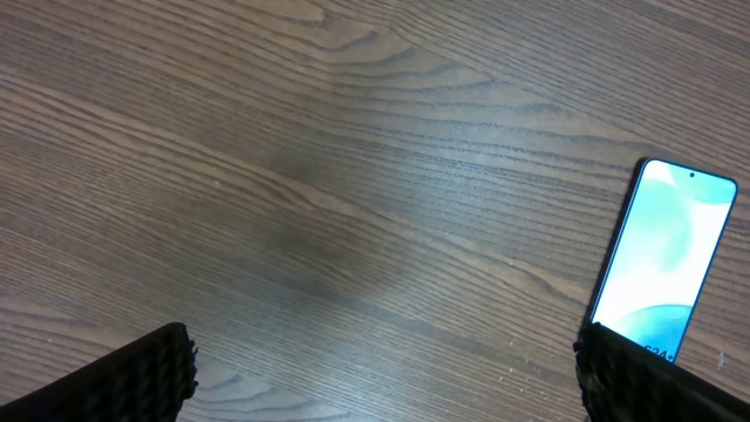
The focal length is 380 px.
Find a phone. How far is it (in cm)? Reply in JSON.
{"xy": [681, 197], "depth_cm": 28.3}
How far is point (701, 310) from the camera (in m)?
0.302
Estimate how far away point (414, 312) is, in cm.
29.9
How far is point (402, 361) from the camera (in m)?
0.304
